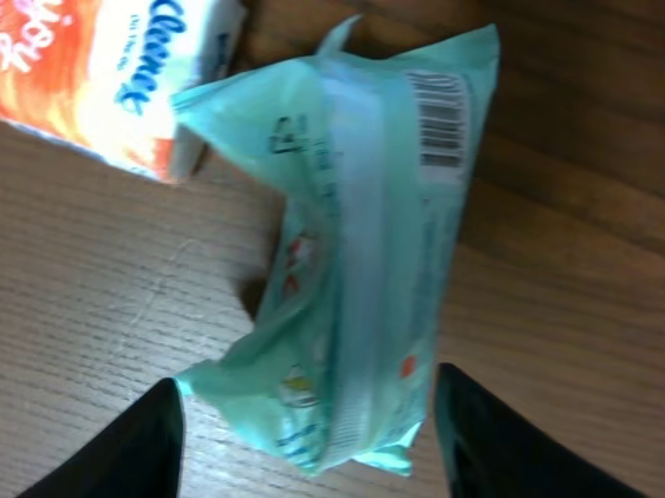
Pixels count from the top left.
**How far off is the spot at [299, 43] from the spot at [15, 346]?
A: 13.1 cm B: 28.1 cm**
A

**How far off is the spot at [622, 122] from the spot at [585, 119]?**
1.1 cm.

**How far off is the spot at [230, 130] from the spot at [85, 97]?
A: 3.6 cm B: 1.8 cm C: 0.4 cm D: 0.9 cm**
A

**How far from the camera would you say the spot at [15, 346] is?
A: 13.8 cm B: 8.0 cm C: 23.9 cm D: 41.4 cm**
A

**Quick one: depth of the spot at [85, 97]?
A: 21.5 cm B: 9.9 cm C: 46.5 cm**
B

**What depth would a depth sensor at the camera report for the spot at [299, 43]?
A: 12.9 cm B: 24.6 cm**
A

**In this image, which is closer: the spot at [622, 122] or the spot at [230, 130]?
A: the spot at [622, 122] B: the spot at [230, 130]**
B

